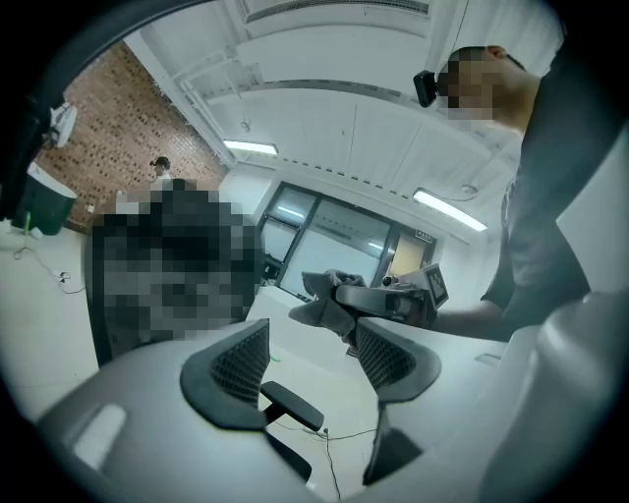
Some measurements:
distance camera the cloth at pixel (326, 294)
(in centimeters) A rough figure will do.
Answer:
17
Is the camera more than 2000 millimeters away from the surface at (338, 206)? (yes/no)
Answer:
Yes
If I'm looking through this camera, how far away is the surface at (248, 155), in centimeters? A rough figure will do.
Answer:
310
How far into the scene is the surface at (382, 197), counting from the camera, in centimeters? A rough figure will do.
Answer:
257
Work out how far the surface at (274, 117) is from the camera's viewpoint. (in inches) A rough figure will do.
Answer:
72
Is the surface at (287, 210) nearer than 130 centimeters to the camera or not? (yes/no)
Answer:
No
